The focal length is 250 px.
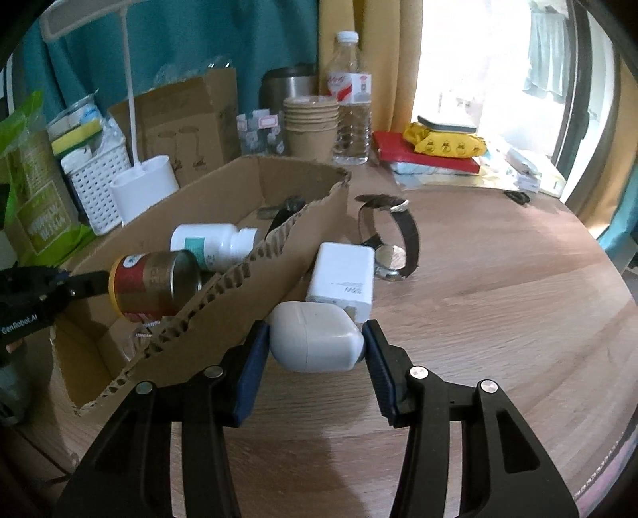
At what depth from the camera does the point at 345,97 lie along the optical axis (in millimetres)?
299

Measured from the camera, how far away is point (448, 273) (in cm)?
20.8

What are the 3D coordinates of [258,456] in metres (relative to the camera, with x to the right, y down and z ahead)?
(-0.033, 0.117, 0.110)

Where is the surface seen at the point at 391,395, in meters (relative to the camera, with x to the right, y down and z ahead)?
(0.025, 0.044, 0.069)

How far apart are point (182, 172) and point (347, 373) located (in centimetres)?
33.0

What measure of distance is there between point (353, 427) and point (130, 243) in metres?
0.22

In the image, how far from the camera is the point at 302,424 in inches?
4.98

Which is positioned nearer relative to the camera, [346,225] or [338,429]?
[338,429]

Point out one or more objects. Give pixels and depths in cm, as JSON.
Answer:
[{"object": "wristwatch", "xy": [390, 239], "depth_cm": 24.3}, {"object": "white charger", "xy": [343, 275], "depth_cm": 17.6}, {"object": "worktop", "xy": [499, 318], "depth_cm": 16.8}, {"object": "white earbud case", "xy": [315, 338], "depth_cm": 10.2}]

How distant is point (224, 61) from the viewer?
0.889ft

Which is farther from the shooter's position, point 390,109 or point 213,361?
point 390,109

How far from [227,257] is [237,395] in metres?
0.13

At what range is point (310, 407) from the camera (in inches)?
5.29

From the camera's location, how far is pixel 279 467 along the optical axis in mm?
105

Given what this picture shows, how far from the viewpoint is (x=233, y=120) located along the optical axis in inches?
12.62

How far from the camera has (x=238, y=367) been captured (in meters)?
0.08

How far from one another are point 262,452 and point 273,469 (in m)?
0.01

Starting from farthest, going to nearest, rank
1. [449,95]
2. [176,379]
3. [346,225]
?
[449,95], [346,225], [176,379]
